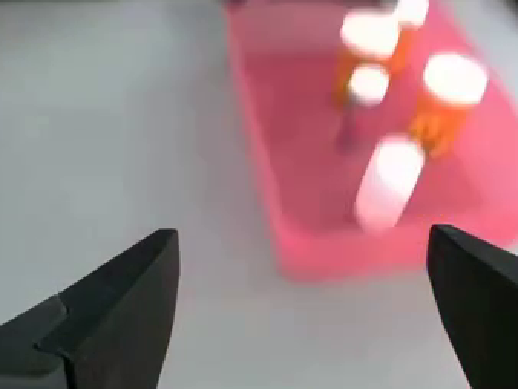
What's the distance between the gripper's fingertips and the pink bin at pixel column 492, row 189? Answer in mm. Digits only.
304
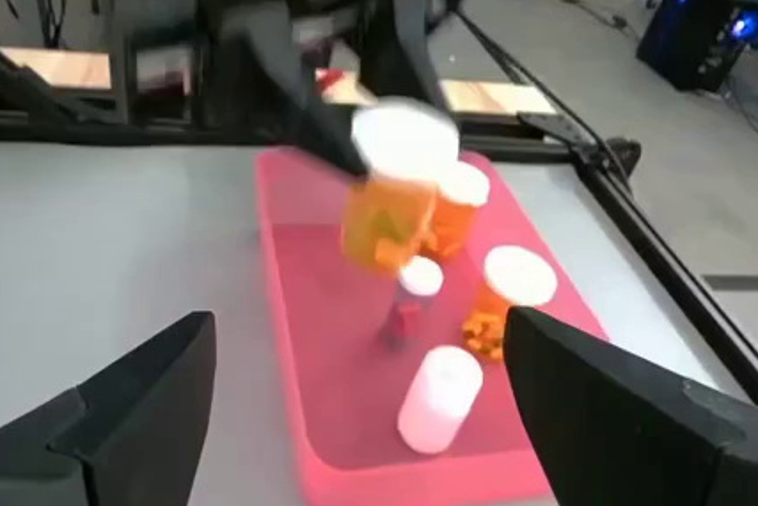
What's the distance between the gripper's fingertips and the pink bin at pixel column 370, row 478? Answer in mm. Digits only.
167
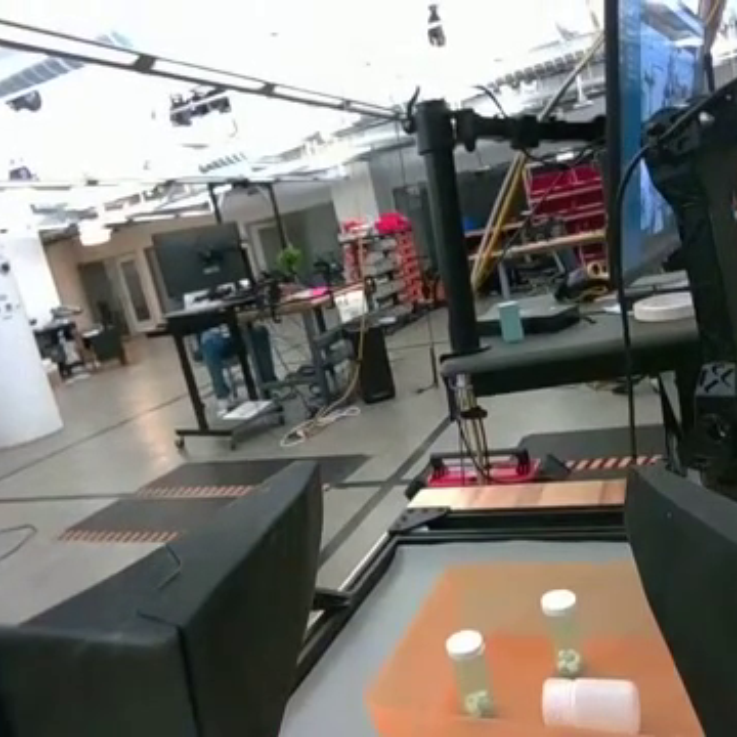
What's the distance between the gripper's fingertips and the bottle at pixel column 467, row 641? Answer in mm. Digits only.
409
